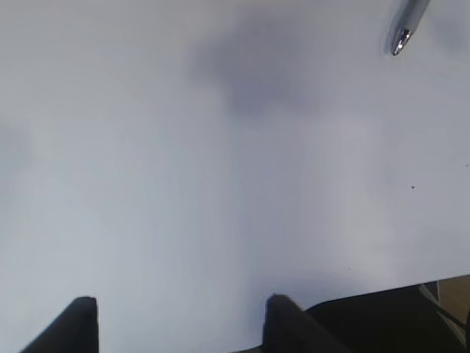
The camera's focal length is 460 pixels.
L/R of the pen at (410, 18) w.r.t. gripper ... right
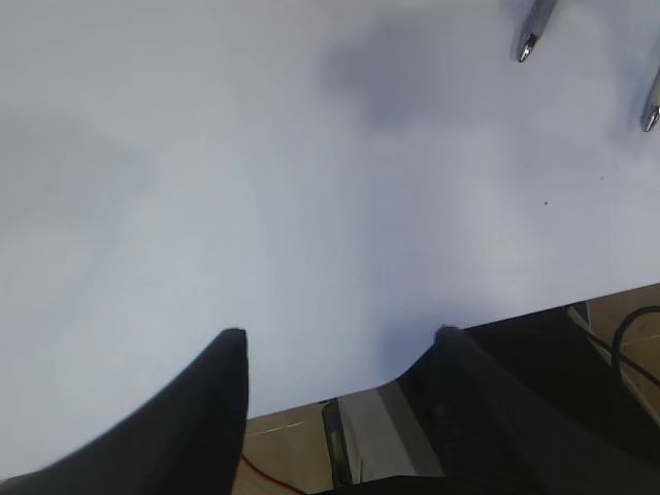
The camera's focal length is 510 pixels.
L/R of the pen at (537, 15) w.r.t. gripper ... right
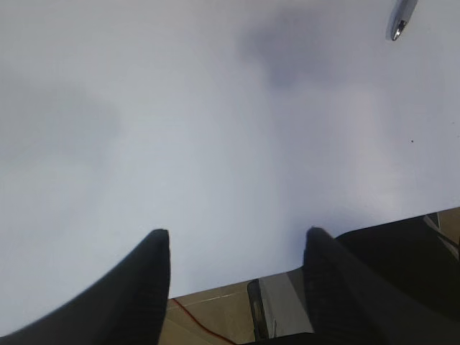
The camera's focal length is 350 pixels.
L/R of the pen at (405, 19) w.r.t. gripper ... right
